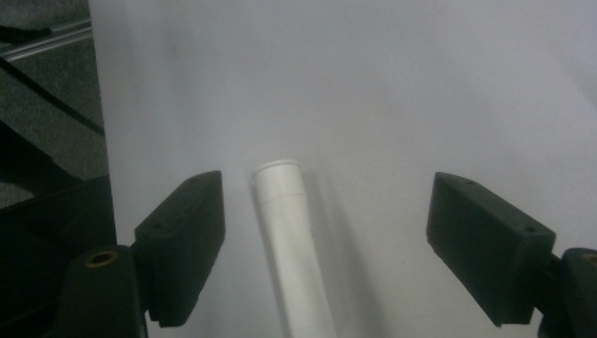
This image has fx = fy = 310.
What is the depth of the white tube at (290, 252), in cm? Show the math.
Physical span ≈ 1.9 cm
Edges: (273, 256), (313, 247)
Span in the image = sqrt((313 - 273)^2 + (256 - 247)^2) = 41 px
Depth = focal length * physical span / span in the image = 310 * 1.9 / 41 = 14.4 cm
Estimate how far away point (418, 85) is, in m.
0.20
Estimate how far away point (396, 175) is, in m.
0.17
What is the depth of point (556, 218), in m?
0.16
